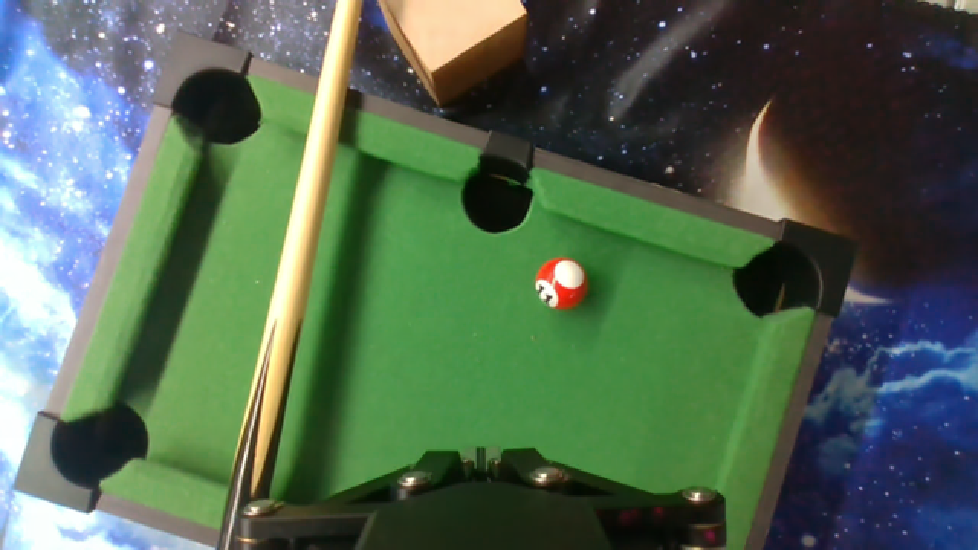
I'm wondering whether the pool ball is less wide than 4 centimetres. Reply YES or NO.
Answer:
YES.
please estimate depth for the pool ball
I need it in centimeters. Round it.
Answer:
32 centimetres.
What's the depth to the wooden block in centimeters? Round it.
Answer:
35 centimetres.
